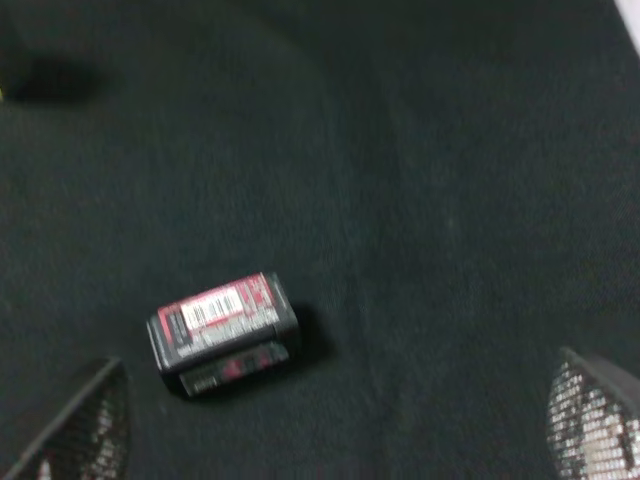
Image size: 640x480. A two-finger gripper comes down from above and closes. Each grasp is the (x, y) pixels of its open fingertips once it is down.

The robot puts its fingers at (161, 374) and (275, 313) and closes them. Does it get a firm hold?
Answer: No

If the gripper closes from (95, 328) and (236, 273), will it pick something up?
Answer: No

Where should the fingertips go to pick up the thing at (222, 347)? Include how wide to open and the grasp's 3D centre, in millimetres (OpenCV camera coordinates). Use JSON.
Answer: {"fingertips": [[151, 357], [301, 326]], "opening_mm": 90, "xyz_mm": [-54, 58, 361]}

